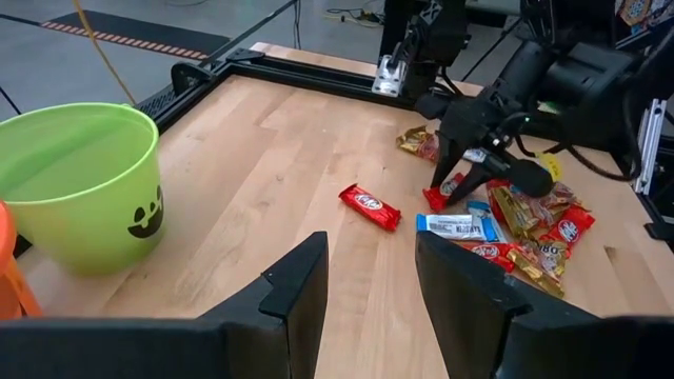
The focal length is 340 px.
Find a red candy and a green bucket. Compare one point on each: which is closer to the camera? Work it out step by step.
Red candy: pixel (369, 205), depth ≈ 42.6 cm
Green bucket: pixel (82, 235), depth ≈ 28.8 cm
Depths: 28.8 < 42.6
Answer: green bucket
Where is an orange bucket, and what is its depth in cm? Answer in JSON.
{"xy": [19, 305], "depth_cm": 22.5}
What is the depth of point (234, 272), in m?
0.35
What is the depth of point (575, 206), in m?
0.46
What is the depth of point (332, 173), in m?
0.48
